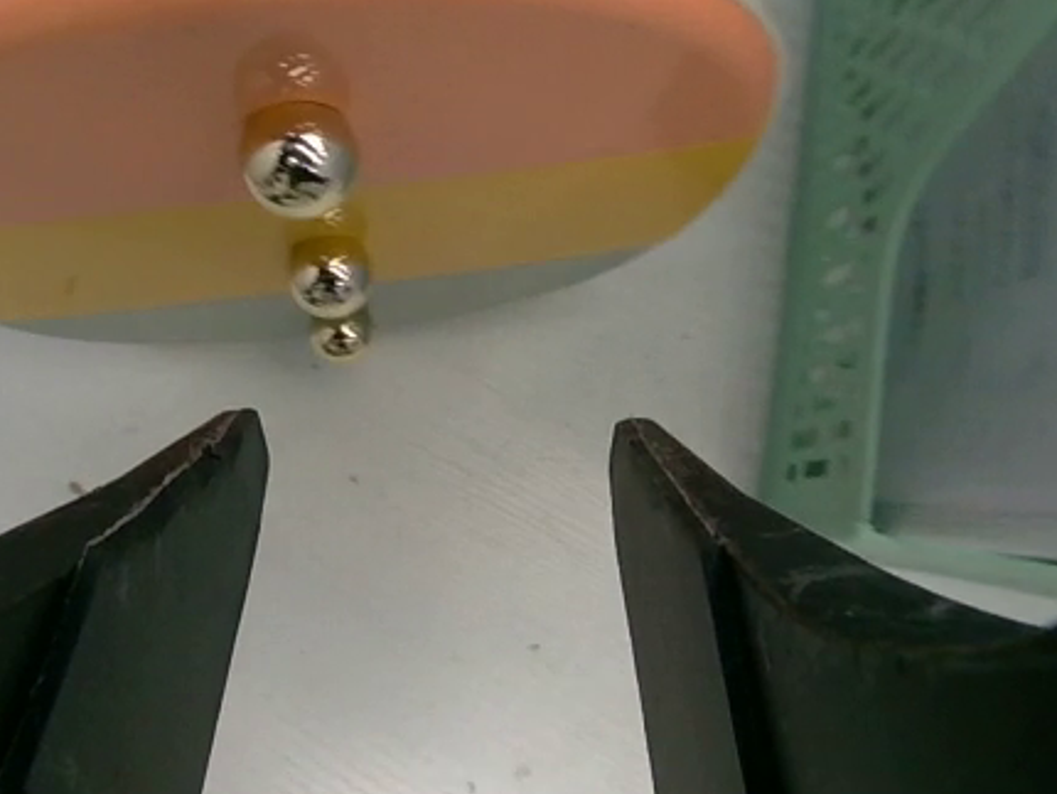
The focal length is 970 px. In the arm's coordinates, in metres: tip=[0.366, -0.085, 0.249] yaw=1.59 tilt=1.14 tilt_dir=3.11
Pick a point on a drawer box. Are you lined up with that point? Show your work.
Drawer box: at (266, 50)
Where the gripper would land if lowered vertically: (387, 519)
Offset right in the image ≈ -0.029 m
Offset up in the image ≈ 0.064 m
Image right, in the arm's axes = (cos(yaw), sin(yaw)) = (cos(1.59), sin(1.59)) = (-0.019, 1.000)
Image up, in the arm's axes = (-sin(yaw), cos(yaw)) = (-1.000, -0.019)
Move = offset right * image right + offset up * image up = -0.029 * (-0.019, 1.000) + 0.064 * (-1.000, -0.019) = (-0.063, -0.030) m
Target = tip + move = (0.366, -0.085) + (-0.063, -0.030) = (0.303, -0.115) m
Distance to move = sqrt((-0.063)^2 + (-0.030)^2) = 0.070 m
Lined up (within 0.02 m)? 0.070 >= 0.02, so no
